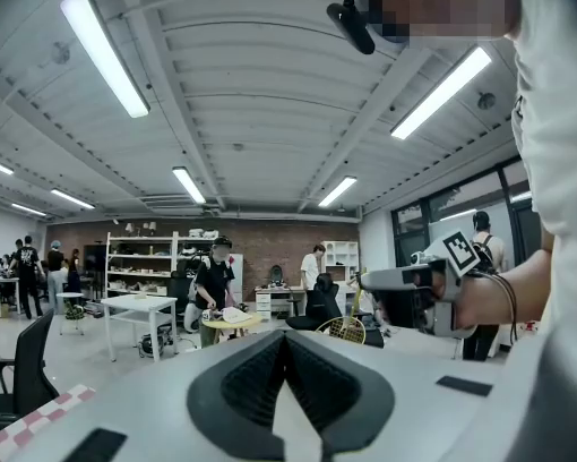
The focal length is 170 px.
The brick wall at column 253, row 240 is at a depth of 4.38 m.
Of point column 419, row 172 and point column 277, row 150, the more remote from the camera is point column 419, row 172.
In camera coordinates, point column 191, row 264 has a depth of 3.57 m.
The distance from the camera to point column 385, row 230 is 3.95 m.
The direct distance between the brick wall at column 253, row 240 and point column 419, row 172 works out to 4.03 m.
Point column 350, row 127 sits 1.95 m from the camera.
